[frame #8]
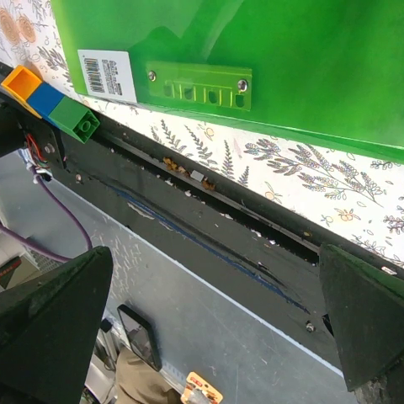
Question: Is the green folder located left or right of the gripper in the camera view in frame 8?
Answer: Right.

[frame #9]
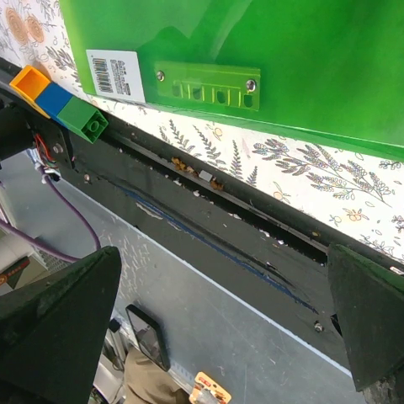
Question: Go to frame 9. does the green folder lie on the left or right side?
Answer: Right.

